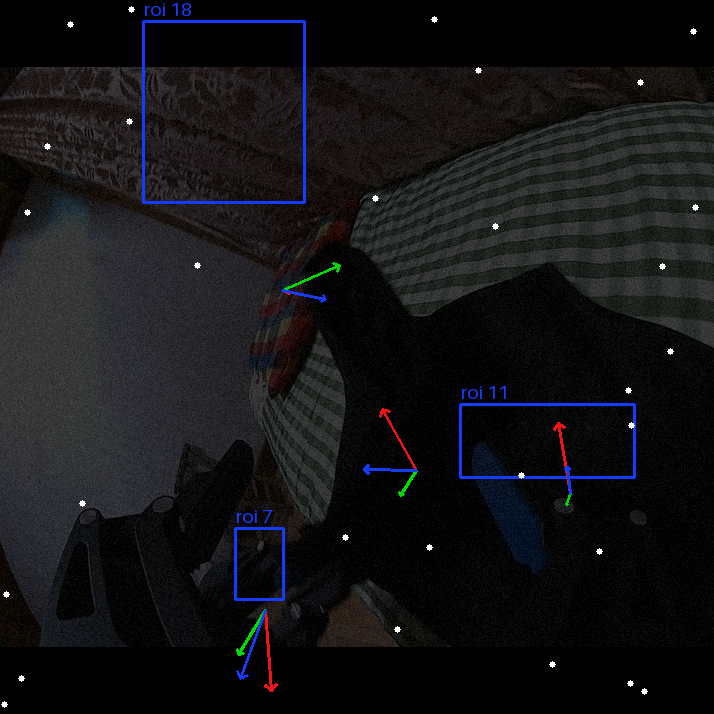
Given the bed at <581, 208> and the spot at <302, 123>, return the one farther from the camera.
The spot at <302, 123>
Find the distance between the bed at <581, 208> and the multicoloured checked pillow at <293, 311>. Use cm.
48.8 cm
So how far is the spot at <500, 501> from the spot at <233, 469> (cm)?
8.8 cm
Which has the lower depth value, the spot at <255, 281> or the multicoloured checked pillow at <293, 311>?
The multicoloured checked pillow at <293, 311>
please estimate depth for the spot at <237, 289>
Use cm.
167.7 cm
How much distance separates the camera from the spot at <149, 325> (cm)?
142.8 cm
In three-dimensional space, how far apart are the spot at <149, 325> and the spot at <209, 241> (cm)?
60.6 cm
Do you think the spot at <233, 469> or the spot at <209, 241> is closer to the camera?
The spot at <233, 469>
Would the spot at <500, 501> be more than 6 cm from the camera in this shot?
Yes
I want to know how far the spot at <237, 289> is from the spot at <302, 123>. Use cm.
148.7 cm
